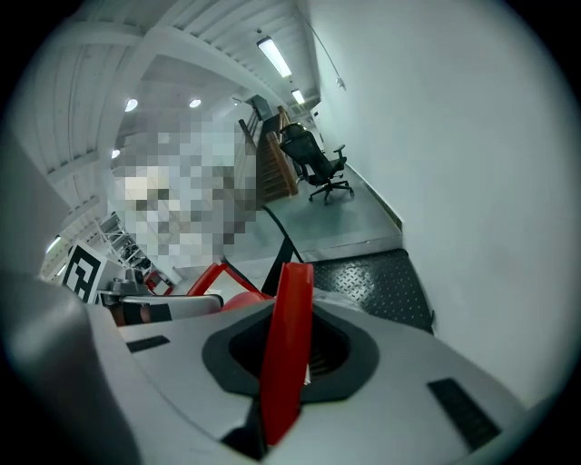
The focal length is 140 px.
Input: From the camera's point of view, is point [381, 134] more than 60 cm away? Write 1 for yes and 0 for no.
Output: 1
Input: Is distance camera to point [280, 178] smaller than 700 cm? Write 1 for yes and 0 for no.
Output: 1
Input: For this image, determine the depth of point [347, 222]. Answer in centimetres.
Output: About 123 cm.
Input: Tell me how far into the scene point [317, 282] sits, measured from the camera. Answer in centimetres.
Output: About 97 cm.
